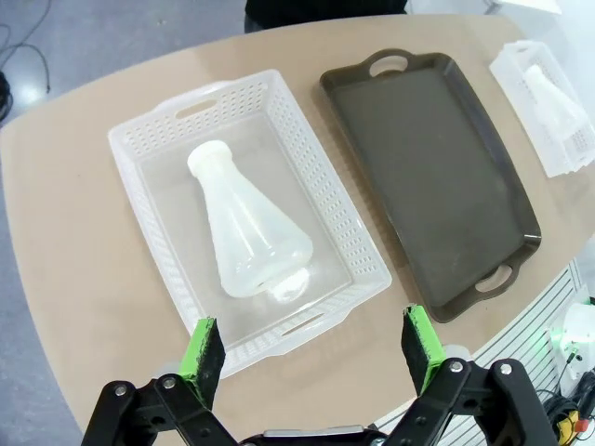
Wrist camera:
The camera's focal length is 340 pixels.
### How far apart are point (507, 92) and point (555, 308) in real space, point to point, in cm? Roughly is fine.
The distance of point (507, 92) from point (555, 308) is about 58 centimetres.

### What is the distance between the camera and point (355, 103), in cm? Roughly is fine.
The depth at point (355, 103) is 47 centimetres.

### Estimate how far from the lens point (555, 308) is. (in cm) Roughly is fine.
Point (555, 308) appears at a camera distance of 70 centimetres.

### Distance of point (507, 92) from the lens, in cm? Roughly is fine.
The camera is separated from point (507, 92) by 56 centimetres.

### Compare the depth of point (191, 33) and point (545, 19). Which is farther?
Between point (191, 33) and point (545, 19), the one lying at greater depth is point (191, 33).

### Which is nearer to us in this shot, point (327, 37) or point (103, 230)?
Between point (327, 37) and point (103, 230), the one closer to the camera is point (103, 230).

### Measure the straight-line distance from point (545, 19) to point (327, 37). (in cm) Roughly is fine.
Measured in 3D, the distance from point (545, 19) to point (327, 37) is 100 centimetres.

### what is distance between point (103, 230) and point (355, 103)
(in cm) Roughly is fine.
A straight line from point (103, 230) to point (355, 103) would be 39 centimetres long.

